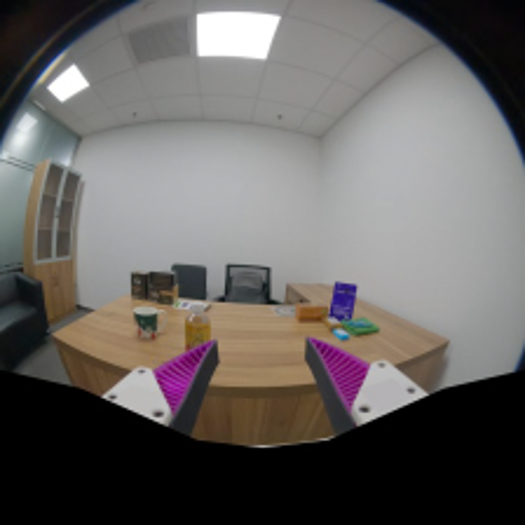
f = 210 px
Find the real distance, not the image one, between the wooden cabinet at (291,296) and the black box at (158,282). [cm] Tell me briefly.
It comes to 116.2 cm.
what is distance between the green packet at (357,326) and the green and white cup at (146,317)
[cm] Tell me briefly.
It comes to 83.2 cm.
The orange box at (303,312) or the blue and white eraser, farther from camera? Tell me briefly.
the orange box
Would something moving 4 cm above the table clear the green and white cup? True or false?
False.
